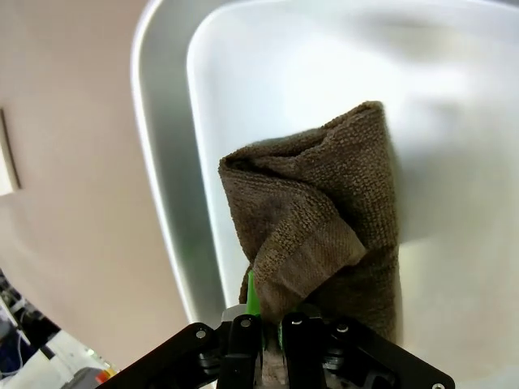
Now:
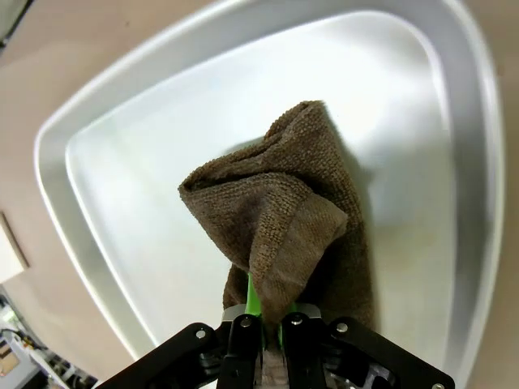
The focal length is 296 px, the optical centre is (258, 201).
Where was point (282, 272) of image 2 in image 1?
moved
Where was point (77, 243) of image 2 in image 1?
[171, 171]
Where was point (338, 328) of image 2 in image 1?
on the gripper
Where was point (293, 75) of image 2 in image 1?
out of view
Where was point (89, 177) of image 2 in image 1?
[250, 68]
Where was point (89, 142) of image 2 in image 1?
[287, 12]
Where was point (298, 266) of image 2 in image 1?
moved
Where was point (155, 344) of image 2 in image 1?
hidden
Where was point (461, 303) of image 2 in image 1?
out of view
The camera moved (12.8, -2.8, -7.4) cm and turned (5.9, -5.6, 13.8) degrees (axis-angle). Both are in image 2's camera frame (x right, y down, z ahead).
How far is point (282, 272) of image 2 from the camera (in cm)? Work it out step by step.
Same point in image 1: it moved, so can't triangulate
Estimated depth ≈ 10.9 cm
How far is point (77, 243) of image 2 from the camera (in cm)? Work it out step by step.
Same point in image 1: (171, 171)
Lens distortion: too large to triangulate
Estimated depth ≈ 22.4 cm
